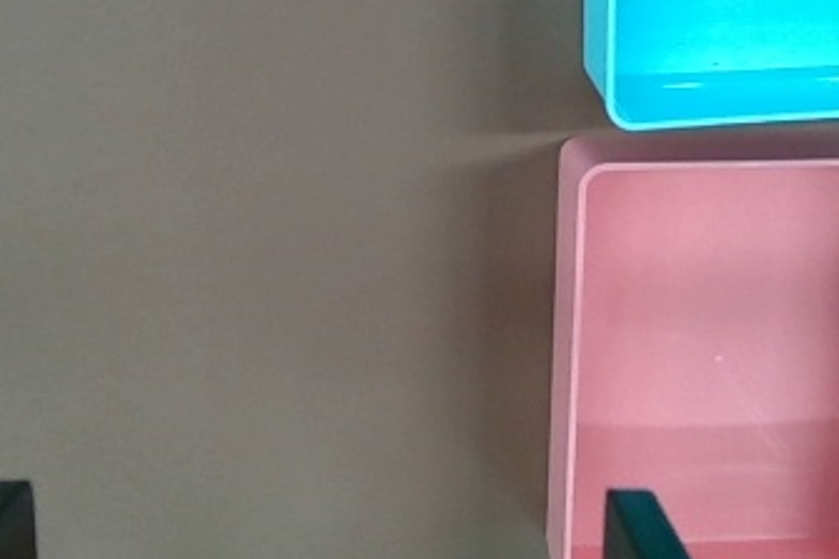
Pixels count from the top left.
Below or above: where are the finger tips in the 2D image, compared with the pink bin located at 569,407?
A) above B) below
B
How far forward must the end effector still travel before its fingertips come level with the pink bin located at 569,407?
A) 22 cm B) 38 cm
B
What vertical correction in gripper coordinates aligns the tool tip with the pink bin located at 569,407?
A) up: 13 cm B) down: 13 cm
B
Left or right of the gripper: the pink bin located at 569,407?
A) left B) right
B
